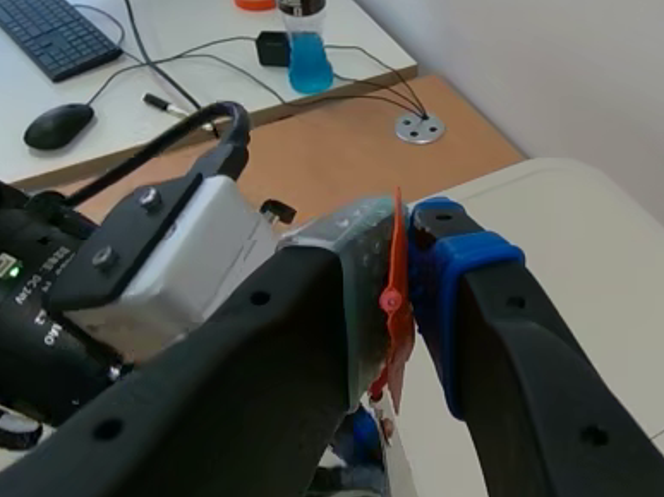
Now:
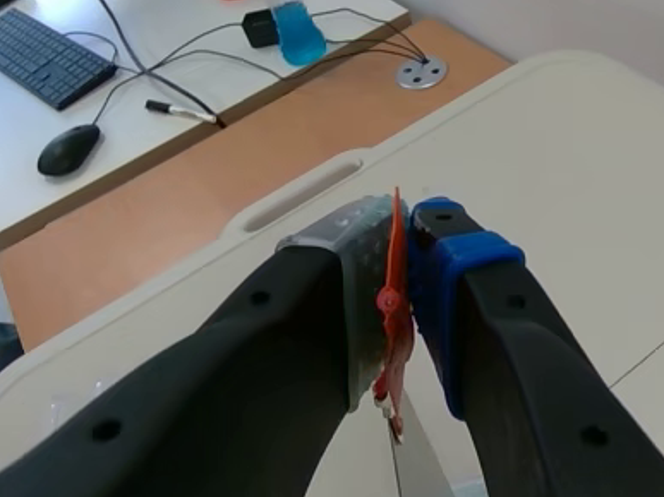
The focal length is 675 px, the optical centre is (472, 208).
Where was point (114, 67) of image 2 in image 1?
[118, 51]
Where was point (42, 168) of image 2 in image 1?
[28, 139]
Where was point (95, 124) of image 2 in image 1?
[89, 105]
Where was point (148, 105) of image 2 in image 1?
[146, 98]
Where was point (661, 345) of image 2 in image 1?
hidden
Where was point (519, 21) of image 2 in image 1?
[522, 103]
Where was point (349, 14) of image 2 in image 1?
[360, 54]
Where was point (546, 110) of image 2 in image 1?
[545, 214]
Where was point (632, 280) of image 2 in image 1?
hidden
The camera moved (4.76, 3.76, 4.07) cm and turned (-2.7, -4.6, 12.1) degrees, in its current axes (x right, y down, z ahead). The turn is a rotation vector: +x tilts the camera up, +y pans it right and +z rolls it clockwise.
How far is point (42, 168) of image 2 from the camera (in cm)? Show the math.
Match in image 1: (28, 139)
Lens distortion: too large to triangulate
Depth: about 91.5 cm
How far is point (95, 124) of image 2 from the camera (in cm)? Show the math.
Match in image 1: (89, 105)
Lens distortion: small
With the camera's turn undone = (89, 105) rotated by (2.7, 4.6, -12.1) degrees = (140, 152)
Disparity in x = 140 - 95 = 45 px
Pixels from centre = 140 - 472 = -332 px
Depth = (focal length * move right - pixels from centre * move ahead) / disparity = (675 * 4.76 - (-332) * 4.07) / 45 = (3213 - (-1351.24)) / 45 = 4564.24 / 45 = 101.4 cm
